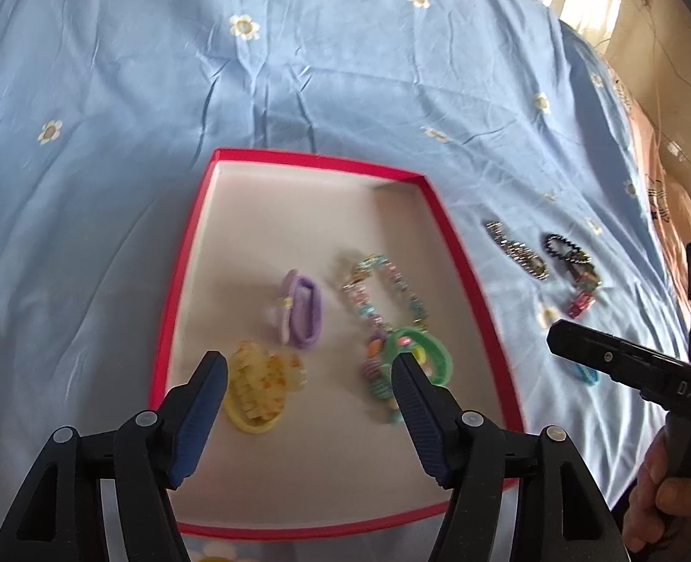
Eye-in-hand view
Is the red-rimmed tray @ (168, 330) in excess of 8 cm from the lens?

yes

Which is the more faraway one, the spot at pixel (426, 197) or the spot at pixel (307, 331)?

It would be the spot at pixel (426, 197).

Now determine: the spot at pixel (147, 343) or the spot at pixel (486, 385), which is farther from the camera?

Looks like the spot at pixel (486, 385).

